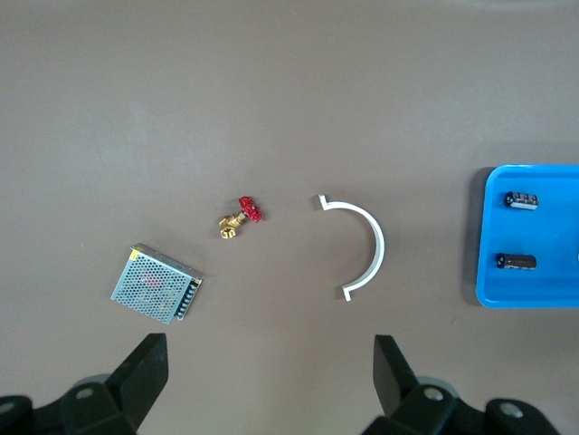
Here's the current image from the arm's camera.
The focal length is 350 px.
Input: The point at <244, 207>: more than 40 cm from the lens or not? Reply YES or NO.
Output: YES
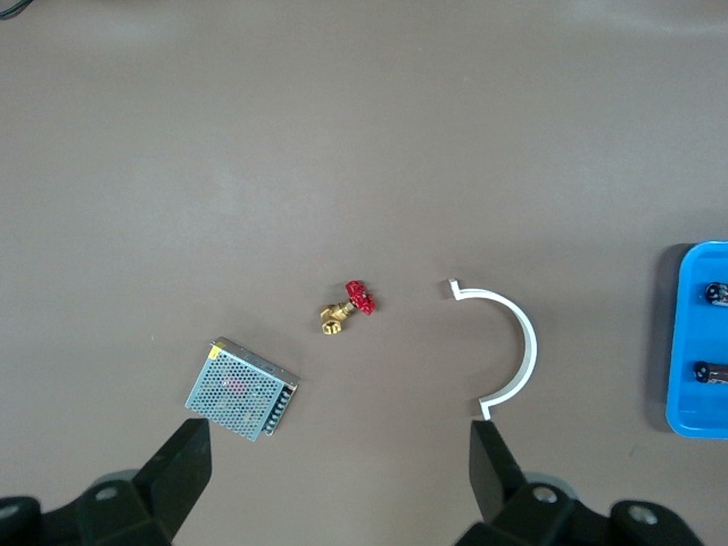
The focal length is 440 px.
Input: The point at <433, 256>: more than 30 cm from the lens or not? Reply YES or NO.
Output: YES
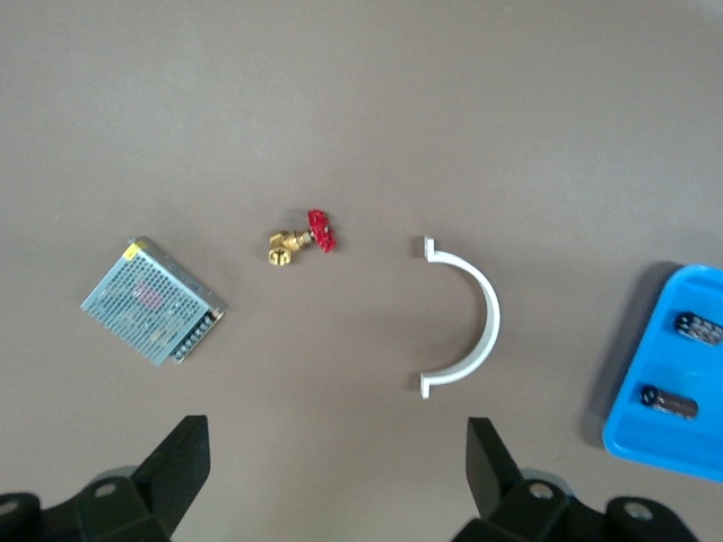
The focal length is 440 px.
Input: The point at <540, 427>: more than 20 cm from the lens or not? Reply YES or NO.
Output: YES
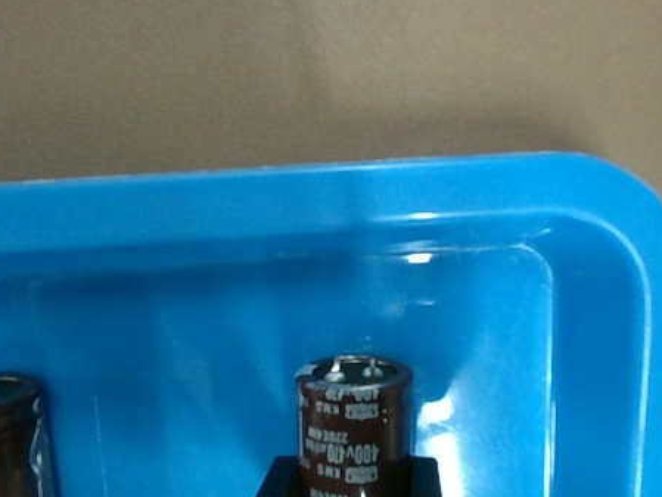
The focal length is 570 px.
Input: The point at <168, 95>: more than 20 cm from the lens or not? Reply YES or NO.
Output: NO
